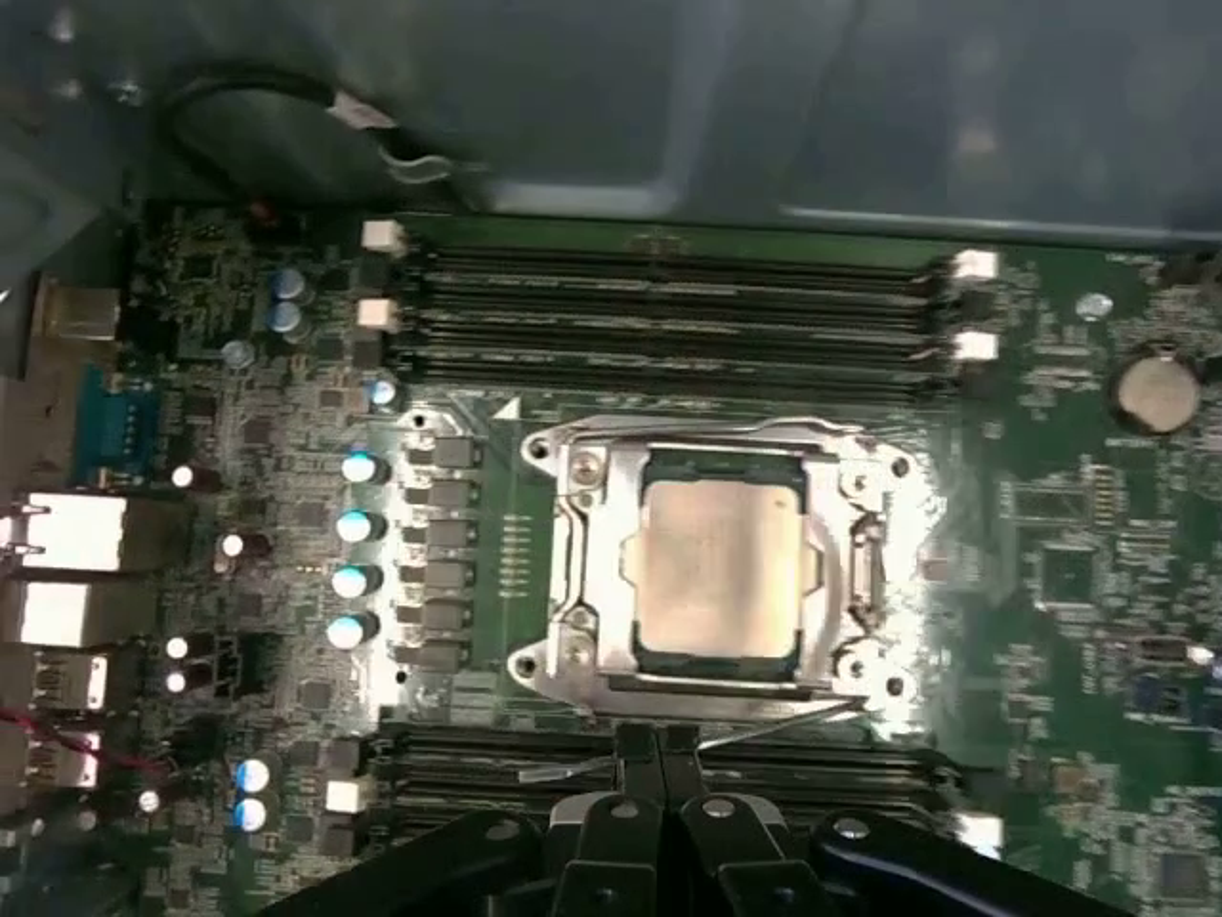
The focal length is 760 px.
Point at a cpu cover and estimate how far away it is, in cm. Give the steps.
Pixel: (841, 503)
Edges: (549, 562), (887, 572)
Size in pixels = sqrt((887 - 549)**2 + (572 - 562)**2) = 338 px
Physical size ~ 8.5 cm
Depth = focal length * physical size / size in pixels = 760 * 8.5 / 338 = 19.1 cm
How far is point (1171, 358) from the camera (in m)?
0.195
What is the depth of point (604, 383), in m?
0.198
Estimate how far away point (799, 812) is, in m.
0.185
